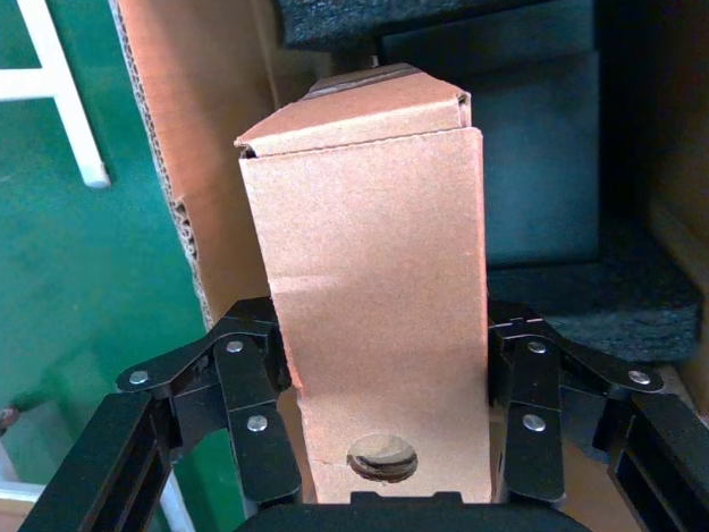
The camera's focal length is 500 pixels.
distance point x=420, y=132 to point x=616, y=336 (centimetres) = 31.8
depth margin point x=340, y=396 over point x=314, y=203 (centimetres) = 2.3
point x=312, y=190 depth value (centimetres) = 11.5
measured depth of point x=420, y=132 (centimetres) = 10.8
